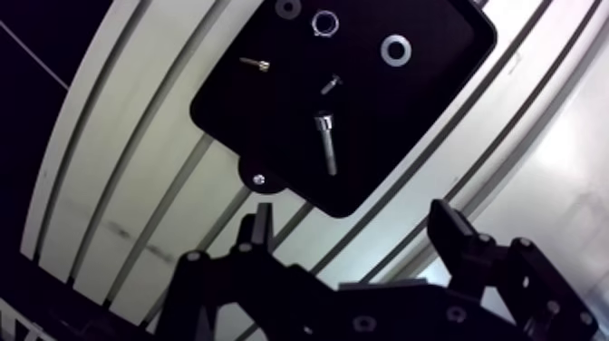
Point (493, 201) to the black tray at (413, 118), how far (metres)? 0.120 metres
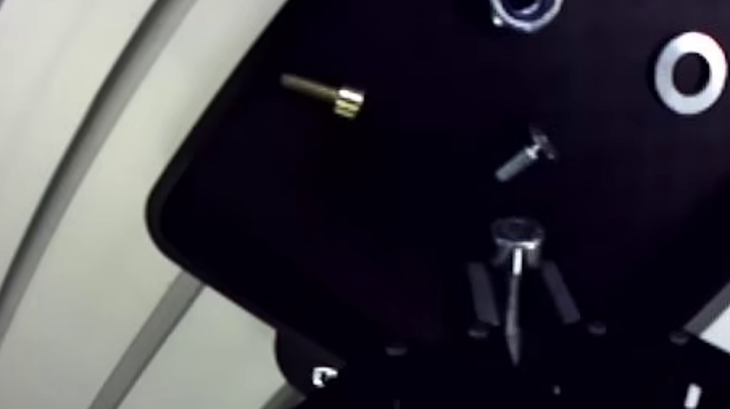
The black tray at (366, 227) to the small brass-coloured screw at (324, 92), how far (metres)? 0.043 metres
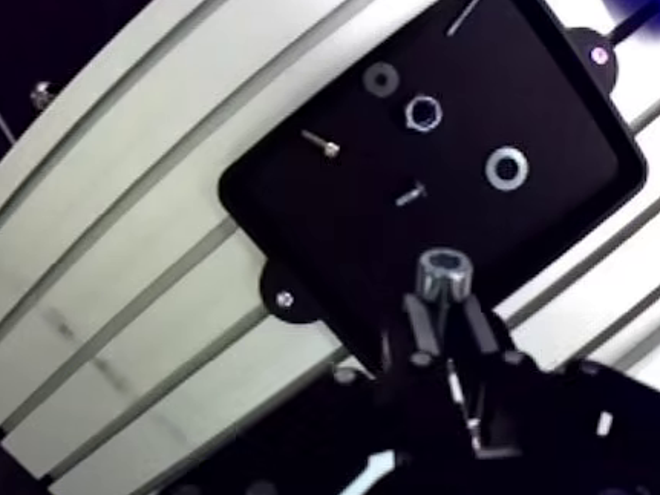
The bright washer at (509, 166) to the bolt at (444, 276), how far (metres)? 0.168 metres
